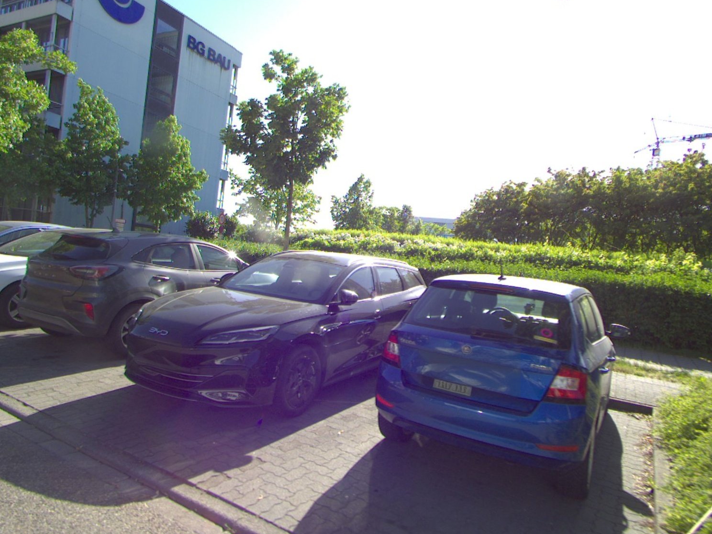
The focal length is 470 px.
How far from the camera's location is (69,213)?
33.5 metres

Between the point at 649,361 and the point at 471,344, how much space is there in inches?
293

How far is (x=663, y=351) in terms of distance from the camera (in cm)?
1022

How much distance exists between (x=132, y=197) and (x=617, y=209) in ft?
99.9

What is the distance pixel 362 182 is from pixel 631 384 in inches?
1154

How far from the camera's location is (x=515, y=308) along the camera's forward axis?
3332mm

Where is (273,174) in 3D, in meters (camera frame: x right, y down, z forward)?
(-1.81, -1.94, 10.46)

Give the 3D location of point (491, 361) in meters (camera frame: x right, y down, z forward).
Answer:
(0.91, 0.61, 3.16)

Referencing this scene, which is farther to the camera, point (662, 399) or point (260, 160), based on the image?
point (260, 160)

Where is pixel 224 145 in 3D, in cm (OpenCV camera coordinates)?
(-292, -259, 1059)

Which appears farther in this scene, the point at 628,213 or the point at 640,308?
the point at 628,213

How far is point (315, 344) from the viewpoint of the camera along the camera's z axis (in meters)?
4.81

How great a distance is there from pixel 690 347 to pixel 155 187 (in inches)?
1247

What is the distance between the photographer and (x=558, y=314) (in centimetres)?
328

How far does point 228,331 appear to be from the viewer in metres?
4.07

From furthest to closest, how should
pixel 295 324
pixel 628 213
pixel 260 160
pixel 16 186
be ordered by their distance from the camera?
pixel 16 186, pixel 628 213, pixel 260 160, pixel 295 324

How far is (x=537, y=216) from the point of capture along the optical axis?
24488 mm

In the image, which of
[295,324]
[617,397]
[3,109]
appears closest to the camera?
[295,324]

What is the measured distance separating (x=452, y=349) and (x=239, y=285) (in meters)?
2.99

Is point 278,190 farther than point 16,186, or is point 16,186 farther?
point 16,186

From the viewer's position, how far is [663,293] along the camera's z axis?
10529 mm

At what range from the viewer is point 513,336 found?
3161 millimetres

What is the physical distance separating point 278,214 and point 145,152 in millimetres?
12446
